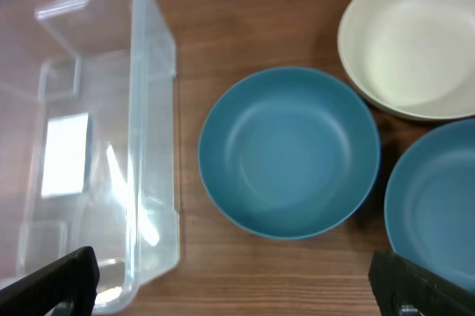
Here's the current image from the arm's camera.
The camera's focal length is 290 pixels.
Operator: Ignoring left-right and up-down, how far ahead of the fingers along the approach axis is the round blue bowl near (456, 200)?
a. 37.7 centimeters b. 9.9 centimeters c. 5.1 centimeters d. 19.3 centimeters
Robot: d. 19.3 centimeters
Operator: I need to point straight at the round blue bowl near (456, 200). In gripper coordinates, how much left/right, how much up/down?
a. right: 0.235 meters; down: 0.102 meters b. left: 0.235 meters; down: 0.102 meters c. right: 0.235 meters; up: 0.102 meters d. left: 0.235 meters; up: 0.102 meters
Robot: a. right: 0.235 meters; down: 0.102 meters
